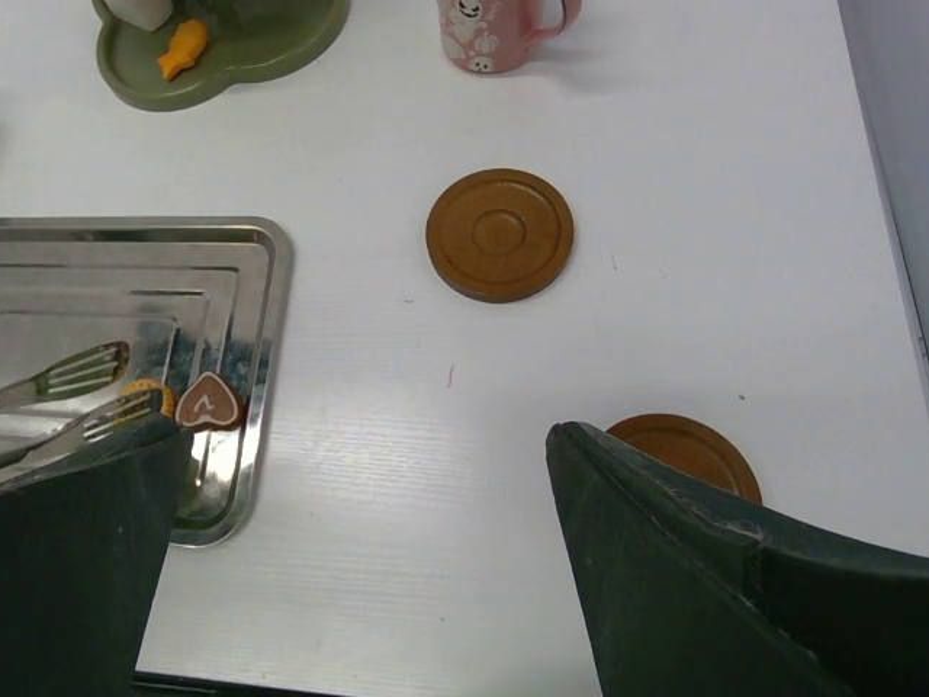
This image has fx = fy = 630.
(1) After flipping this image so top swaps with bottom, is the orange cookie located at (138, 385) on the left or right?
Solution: left
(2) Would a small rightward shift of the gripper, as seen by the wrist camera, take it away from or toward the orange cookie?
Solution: away from
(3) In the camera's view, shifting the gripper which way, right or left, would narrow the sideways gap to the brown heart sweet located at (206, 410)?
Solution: left
